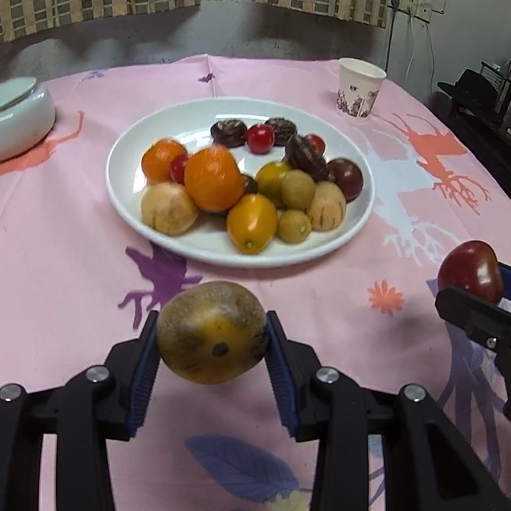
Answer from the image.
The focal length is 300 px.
**Question:** Is the breadth of the brown round fruit at [294, 229] smaller than 6 centimeters?
**Answer:** Yes

**Question:** How far apart are the white jar at [14, 114] and the brown round fruit at [294, 229] in real space, point to point (cm)?
**Answer:** 35.5 centimeters

**Question:** Find the distance between the white jar at [14, 114] and the camera. Report lengths in cm.
**Answer:** 29.7 centimeters

